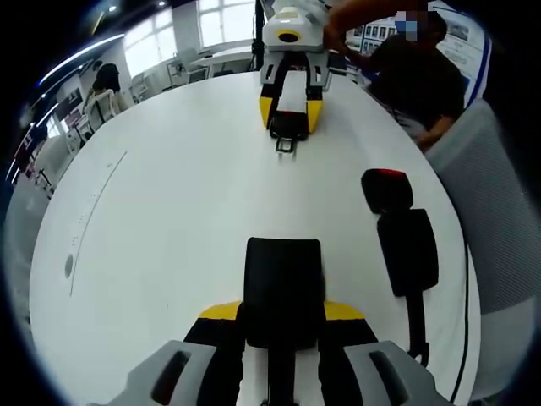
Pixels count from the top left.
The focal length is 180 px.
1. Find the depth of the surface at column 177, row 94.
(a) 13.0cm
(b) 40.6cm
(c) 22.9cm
(b)
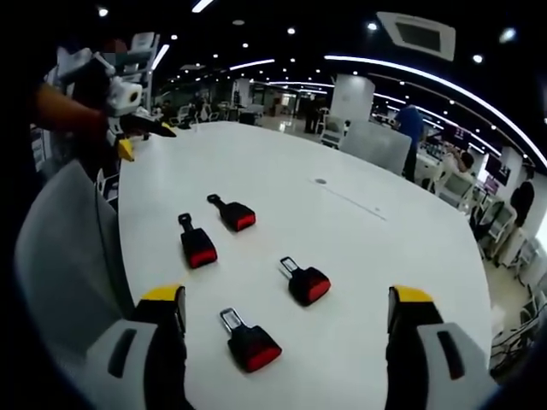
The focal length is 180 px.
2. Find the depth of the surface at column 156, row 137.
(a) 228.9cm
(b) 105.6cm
(b)
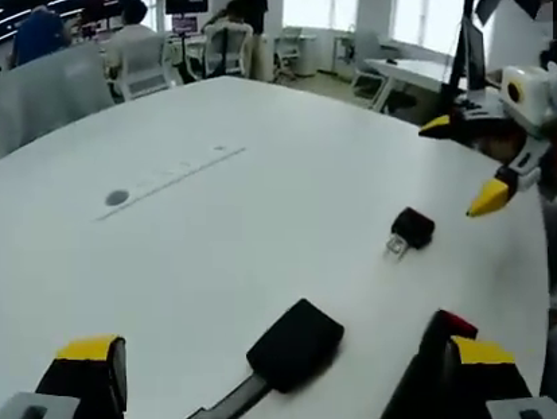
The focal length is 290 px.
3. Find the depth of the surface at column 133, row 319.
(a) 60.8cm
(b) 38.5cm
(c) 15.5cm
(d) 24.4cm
(d)
